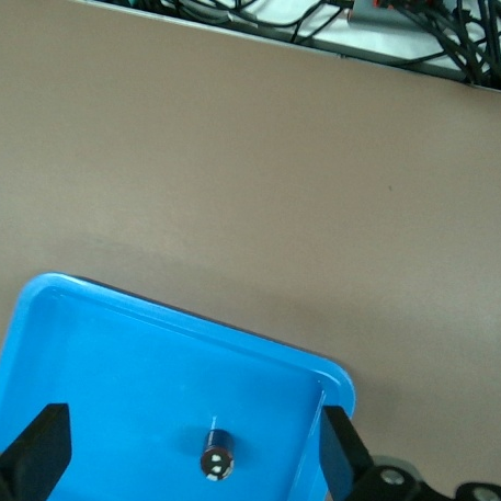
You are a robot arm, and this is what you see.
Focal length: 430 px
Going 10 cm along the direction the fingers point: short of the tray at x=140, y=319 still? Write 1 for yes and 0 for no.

1

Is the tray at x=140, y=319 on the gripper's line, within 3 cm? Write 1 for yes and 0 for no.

0

